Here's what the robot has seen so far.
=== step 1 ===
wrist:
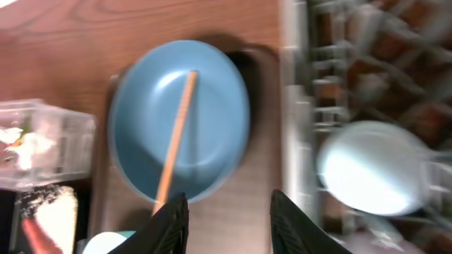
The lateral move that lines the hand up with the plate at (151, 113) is 110mm to the left.
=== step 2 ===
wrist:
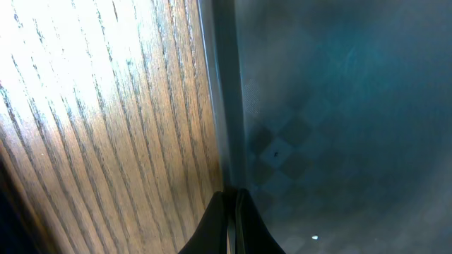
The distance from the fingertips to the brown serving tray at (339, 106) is 68mm.
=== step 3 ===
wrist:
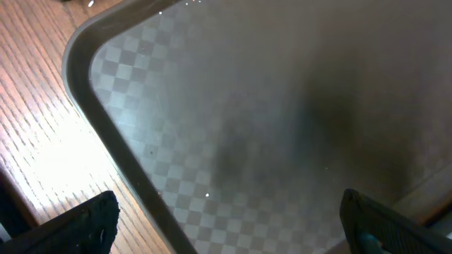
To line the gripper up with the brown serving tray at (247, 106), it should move 20mm to the right and 0mm up.
